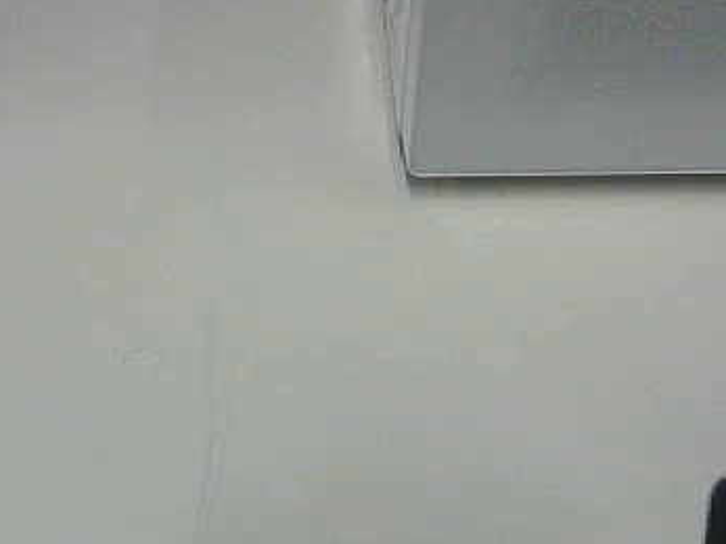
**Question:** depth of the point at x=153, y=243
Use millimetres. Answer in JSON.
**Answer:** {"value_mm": 529}

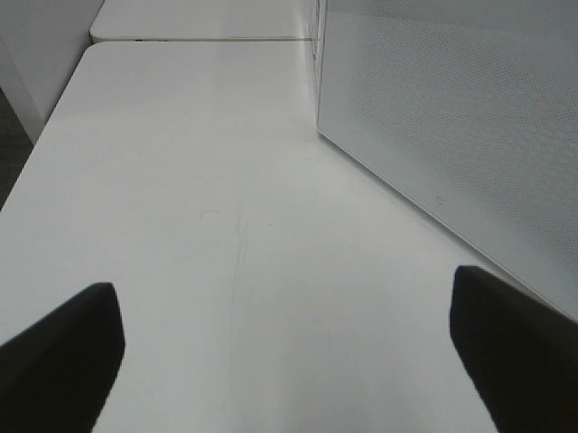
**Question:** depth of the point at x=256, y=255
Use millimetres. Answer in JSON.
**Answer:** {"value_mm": 444}

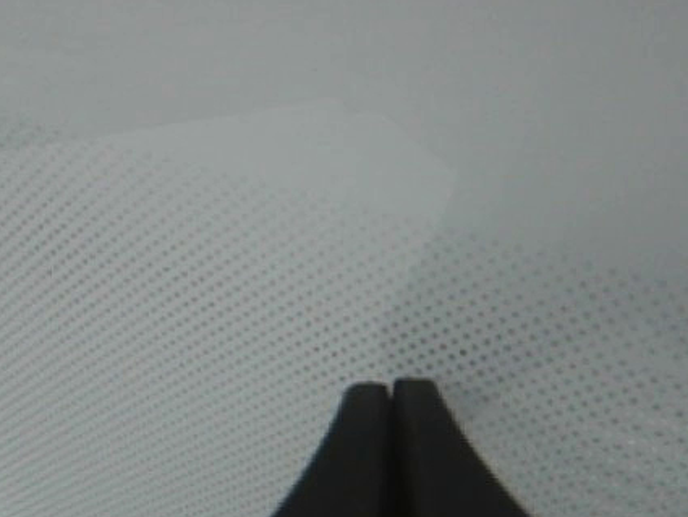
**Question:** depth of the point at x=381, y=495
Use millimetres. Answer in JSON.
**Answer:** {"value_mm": 92}

